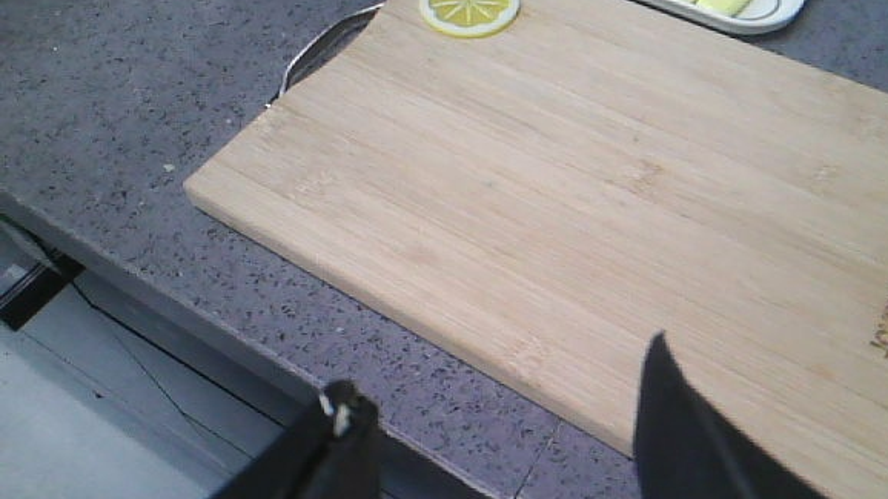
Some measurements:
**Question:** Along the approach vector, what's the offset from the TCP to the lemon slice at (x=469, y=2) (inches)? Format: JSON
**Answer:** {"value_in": 14}

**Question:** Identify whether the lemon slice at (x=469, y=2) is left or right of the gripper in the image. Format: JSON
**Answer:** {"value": "left"}

